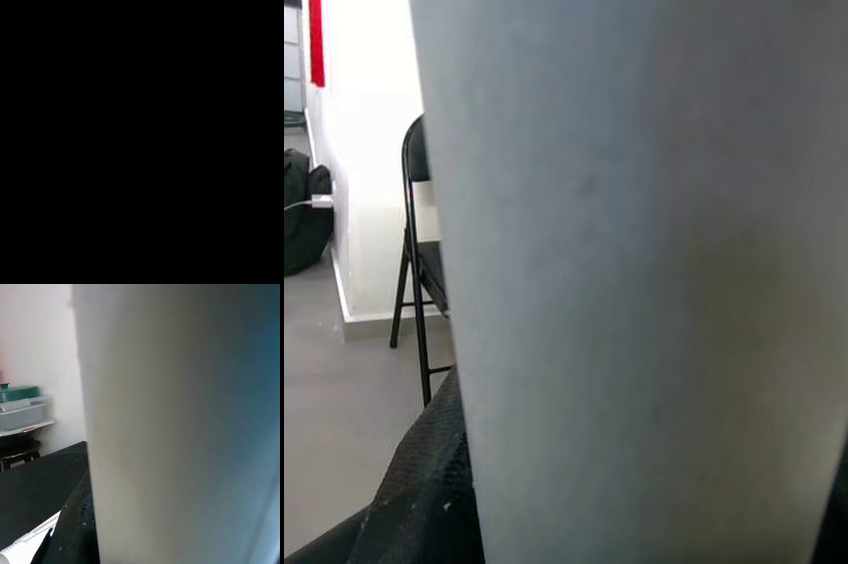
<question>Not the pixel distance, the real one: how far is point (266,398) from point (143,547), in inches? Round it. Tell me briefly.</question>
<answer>Around 2 inches, point to point.</answer>
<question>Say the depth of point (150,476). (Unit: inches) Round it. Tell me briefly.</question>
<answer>Approximately 2 inches.</answer>
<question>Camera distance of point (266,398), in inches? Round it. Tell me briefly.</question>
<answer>2 inches, roughly.</answer>
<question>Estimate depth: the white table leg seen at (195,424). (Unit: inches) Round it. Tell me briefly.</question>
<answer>About 2 inches.</answer>
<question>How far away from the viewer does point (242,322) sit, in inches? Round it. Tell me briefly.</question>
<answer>Somewhere near 2 inches.</answer>
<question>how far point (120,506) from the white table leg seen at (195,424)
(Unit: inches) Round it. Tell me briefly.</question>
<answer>approx 1 inch</answer>
